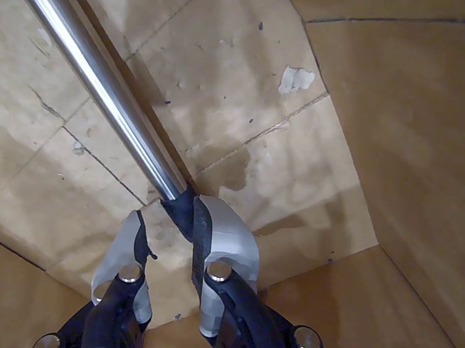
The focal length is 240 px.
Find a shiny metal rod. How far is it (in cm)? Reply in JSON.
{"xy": [111, 87], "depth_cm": 10.1}
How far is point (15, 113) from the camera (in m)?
0.116
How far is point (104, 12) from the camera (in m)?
0.094
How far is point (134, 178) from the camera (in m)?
0.137
